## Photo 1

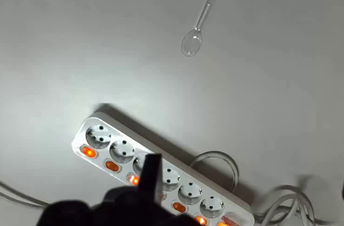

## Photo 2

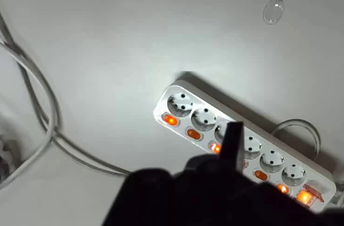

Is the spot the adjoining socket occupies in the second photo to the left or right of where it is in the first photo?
right
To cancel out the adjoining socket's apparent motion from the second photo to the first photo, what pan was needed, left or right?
left
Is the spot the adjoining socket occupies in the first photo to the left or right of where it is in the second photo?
left
